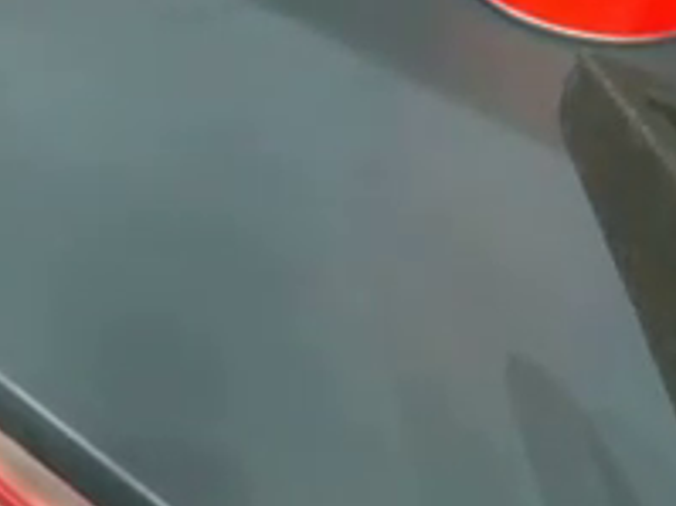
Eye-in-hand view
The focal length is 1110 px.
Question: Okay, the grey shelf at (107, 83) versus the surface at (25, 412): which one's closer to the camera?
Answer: The surface at (25, 412)

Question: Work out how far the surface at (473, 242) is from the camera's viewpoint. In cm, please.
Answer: 21.9 centimeters

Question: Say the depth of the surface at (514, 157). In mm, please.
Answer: 233 millimeters

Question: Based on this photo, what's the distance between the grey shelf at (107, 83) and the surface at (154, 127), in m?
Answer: 0.016 meters

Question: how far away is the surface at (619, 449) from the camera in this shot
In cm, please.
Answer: 19.9 centimeters

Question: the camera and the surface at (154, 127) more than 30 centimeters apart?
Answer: No

